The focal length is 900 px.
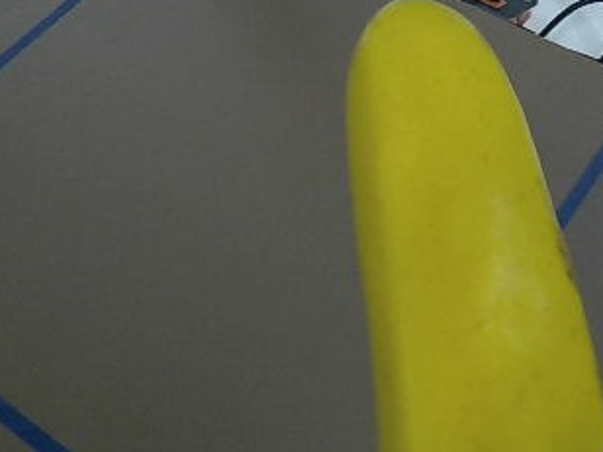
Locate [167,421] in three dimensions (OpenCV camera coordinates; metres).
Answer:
(-0.068, 0.100, 0.487)

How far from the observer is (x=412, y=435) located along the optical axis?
0.431 ft

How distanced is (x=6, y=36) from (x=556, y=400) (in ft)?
1.957

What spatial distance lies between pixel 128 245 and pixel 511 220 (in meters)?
0.427

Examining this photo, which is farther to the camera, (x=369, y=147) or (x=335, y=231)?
(x=335, y=231)

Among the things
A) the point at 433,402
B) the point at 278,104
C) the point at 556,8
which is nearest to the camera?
the point at 433,402

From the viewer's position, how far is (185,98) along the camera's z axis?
1.978ft

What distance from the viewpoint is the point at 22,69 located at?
24.91 inches

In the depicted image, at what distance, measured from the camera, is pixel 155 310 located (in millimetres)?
522

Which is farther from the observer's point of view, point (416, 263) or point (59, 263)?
point (59, 263)

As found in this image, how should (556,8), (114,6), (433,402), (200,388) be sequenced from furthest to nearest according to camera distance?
(556,8)
(114,6)
(200,388)
(433,402)

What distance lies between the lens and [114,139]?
59.1 centimetres

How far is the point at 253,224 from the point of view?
545mm

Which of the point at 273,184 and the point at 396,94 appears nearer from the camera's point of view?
the point at 396,94

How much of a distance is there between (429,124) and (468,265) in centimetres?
2.9

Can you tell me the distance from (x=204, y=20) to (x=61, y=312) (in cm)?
23.0

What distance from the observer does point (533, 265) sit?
137 millimetres

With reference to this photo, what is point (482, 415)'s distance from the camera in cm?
12.7

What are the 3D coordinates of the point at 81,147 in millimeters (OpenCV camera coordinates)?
(-137, -50, 591)

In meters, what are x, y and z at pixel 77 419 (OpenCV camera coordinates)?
(-0.114, 0.099, 0.494)

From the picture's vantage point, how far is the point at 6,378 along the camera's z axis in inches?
20.17

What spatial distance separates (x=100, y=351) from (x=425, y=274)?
400 mm

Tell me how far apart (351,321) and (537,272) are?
369 millimetres
